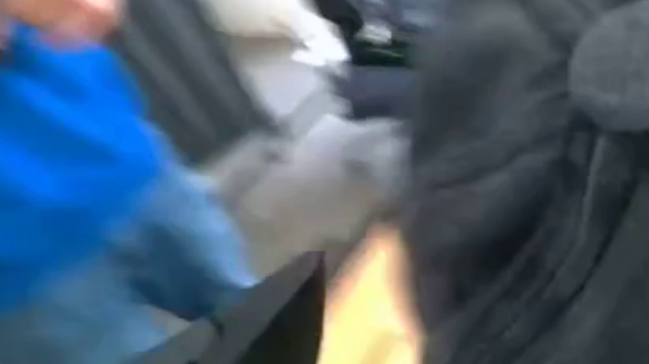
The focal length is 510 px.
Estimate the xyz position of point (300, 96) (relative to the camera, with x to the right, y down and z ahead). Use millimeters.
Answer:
(-121, -482, 2916)

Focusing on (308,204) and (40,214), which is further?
(308,204)

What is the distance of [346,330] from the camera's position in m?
0.485

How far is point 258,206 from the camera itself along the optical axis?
2.256 meters

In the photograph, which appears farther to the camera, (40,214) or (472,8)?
(40,214)

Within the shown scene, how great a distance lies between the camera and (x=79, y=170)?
0.692 m

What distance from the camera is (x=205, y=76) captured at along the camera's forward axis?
2.304 metres

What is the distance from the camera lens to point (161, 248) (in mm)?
846

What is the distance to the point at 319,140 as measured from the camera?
2.469 meters

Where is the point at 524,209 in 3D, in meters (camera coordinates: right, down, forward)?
(0.025, 0.004, 0.062)

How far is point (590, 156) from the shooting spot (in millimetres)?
58

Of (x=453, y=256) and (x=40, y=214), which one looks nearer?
(x=453, y=256)

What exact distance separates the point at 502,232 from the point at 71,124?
2.298ft

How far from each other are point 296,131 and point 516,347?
258.0 cm

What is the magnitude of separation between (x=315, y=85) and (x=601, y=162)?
295.1cm

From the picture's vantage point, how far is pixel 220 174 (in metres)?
2.496

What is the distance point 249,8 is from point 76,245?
296.8 centimetres

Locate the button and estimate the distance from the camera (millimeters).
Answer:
[641, 57], 54 millimeters
